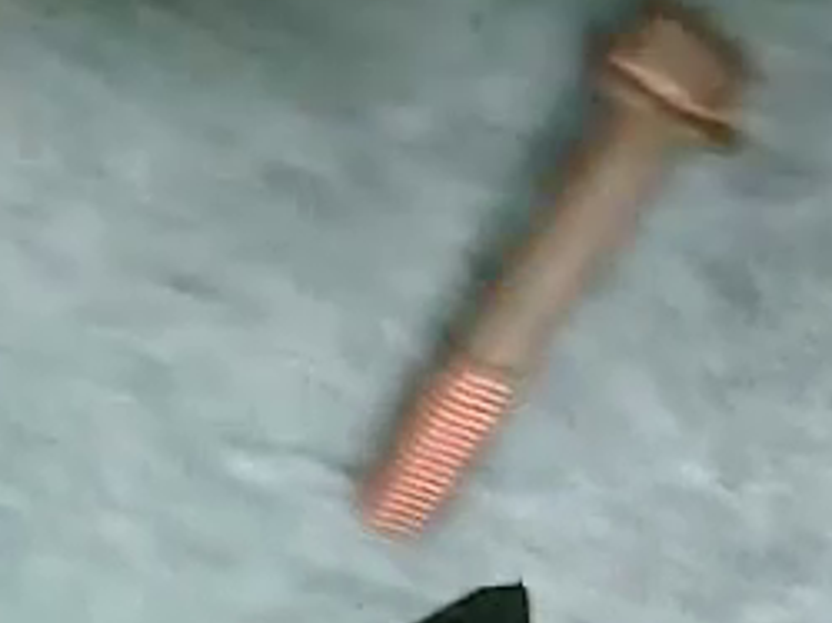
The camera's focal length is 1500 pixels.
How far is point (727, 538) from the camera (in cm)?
19.6
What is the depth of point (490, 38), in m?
0.172
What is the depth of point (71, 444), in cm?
19.4
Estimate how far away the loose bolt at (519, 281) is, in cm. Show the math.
Actual size ≈ 6.5 cm
Opposite edges: (392, 440), (716, 38)
Size in the image = sqrt((716 - 392)^2 + (440 - 38)^2) = 516 px
Distance from the camera = focal length * actual size / size in the image = 1500 * 6.5 / 516 = 18.9 cm
